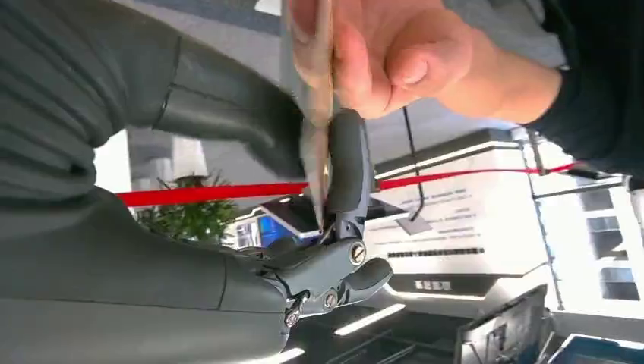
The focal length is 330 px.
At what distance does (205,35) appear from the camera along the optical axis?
1.639m

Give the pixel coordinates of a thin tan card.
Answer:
(315,145)
